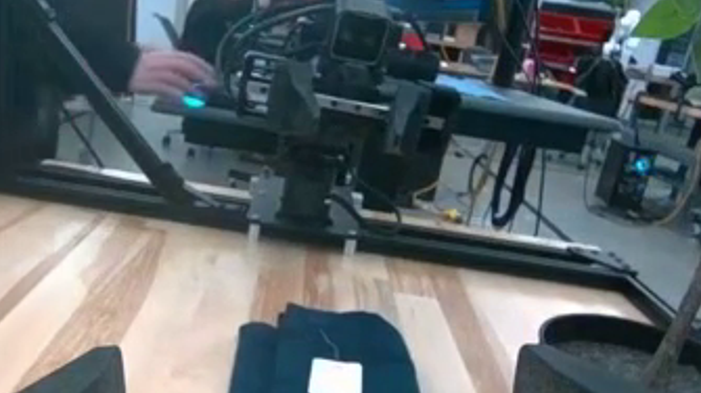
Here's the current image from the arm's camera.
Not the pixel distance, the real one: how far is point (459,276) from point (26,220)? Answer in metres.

About 0.463 metres

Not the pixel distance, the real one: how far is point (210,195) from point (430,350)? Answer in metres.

About 0.371 metres

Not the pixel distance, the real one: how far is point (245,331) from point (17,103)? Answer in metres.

About 0.425 metres

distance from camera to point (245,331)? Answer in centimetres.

About 50.7 centimetres

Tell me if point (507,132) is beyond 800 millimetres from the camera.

Yes

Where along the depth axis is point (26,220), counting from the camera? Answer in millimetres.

About 668 millimetres

